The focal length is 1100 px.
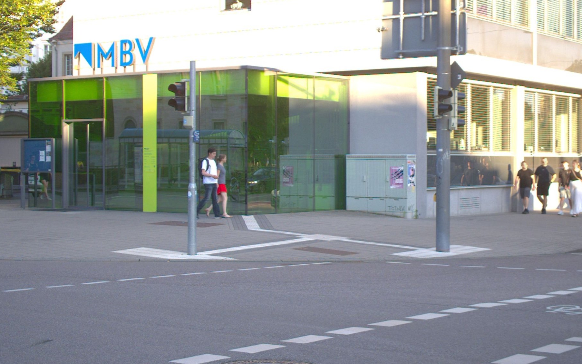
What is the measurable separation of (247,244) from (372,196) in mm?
10134

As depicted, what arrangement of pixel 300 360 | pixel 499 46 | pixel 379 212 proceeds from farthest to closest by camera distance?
pixel 499 46, pixel 379 212, pixel 300 360

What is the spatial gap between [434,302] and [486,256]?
29.2 ft

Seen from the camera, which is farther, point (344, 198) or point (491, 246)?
point (344, 198)

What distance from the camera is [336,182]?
32.0 metres

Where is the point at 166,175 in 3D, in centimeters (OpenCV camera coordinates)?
(-340, -18, 3005)

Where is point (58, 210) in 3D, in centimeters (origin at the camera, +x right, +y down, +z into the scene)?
(-630, 77, 2996)

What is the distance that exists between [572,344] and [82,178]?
962 inches

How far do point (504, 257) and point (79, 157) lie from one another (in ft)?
49.4

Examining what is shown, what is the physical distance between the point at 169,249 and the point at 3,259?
314 cm

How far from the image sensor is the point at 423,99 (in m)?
30.8

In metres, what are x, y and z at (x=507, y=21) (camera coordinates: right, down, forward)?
(6.57, -4.86, 33.57)

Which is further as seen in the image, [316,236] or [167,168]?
[167,168]

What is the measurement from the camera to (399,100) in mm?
31299

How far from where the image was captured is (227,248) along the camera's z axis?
68.7 feet

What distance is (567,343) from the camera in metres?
9.63

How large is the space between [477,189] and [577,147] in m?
8.23

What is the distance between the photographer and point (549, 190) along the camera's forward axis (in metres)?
35.7

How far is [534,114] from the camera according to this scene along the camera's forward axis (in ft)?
120

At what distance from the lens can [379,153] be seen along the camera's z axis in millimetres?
31095

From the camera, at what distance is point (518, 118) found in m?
36.2

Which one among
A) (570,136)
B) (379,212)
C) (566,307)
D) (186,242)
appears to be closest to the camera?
(566,307)

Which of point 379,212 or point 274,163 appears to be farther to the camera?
point 379,212
